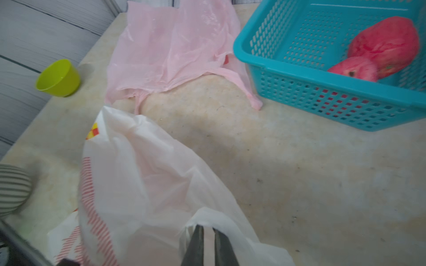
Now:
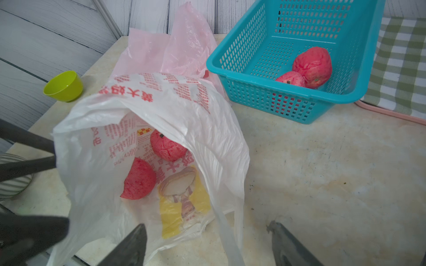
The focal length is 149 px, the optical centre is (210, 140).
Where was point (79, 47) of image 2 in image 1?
[73, 28]
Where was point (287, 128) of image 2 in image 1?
[341, 137]
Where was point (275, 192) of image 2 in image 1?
[328, 229]
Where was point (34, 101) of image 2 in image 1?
[29, 96]
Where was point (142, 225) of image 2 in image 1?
moved
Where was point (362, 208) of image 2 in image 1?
out of view
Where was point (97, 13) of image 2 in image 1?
out of view
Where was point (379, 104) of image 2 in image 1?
out of view
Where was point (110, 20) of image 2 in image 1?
out of view
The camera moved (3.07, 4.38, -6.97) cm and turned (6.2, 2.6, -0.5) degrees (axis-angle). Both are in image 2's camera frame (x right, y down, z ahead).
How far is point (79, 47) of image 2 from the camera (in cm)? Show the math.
In image 1: (73, 28)
Lens distortion: small, but non-square pixels can throw off triangulation
Depth: about 61.1 cm
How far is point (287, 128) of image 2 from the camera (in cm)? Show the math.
In image 1: (341, 137)
Lens distortion: small
With the camera's turn undone = (341, 137) rotated by (-6.2, -2.6, 0.5) degrees = (330, 154)
Parallax in x = 330 - 287 = 43 px
Pixels from centre = 330 - 210 = 120 px
Depth = (focal length * move right - pixels from centre * move ahead) / parallax = (149 * 3.07 - 120 * (-6.97)) / 43 = (457.43 - (-836.4)) / 43 = 1293.83 / 43 = 30.1 cm
